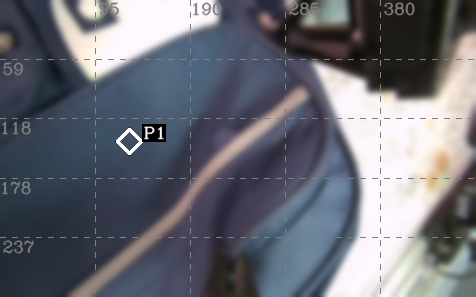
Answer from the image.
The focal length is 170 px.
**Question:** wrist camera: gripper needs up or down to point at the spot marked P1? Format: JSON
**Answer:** {"answer": "up"}

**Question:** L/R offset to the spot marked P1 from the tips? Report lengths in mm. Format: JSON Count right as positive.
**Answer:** {"right_mm": -70}

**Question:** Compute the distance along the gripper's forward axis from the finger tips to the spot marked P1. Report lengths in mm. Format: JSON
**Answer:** {"answer_mm": 48}

